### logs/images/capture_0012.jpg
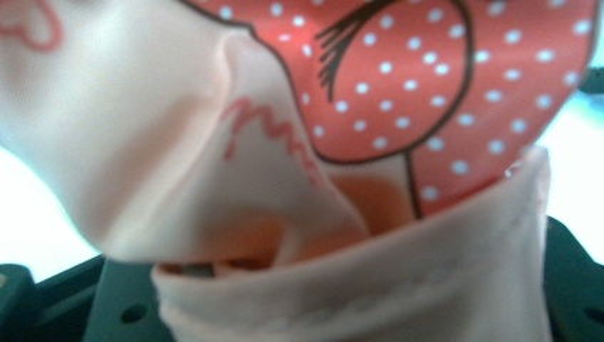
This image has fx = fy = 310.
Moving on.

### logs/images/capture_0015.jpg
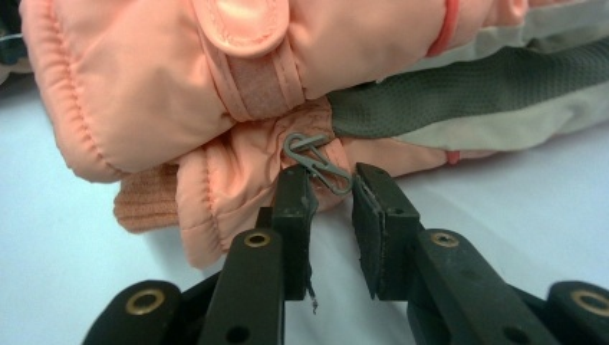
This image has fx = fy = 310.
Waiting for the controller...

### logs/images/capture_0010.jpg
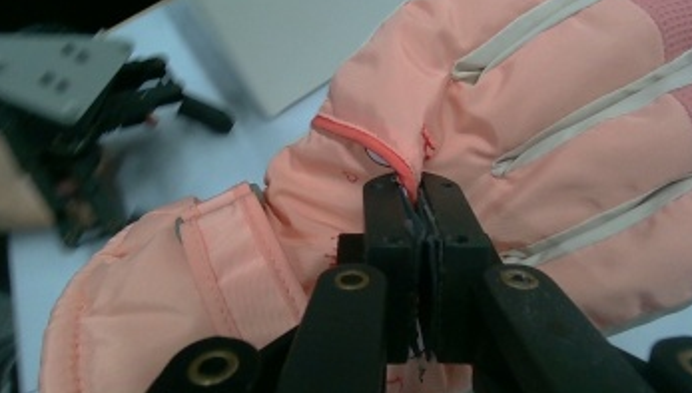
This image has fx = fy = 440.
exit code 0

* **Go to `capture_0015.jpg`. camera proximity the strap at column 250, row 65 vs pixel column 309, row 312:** the strap at column 250, row 65
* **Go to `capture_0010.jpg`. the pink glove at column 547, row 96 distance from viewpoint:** 10.4 centimeters
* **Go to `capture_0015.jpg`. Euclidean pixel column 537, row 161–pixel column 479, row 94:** 4.6 centimeters
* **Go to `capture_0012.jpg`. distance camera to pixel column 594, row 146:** 23.0 centimeters
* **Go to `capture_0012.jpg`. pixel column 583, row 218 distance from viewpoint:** 22.0 centimeters
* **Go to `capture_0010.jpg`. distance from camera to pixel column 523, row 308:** 6.3 centimeters
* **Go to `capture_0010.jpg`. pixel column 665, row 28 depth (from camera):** 9.6 centimeters
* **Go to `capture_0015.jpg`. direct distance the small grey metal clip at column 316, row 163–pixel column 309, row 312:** 6.0 centimeters
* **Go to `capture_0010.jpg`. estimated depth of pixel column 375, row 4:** 32.4 centimeters
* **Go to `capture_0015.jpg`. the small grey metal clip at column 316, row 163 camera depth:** 10.3 centimeters
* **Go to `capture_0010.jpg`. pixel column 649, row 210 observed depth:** 9.4 centimeters
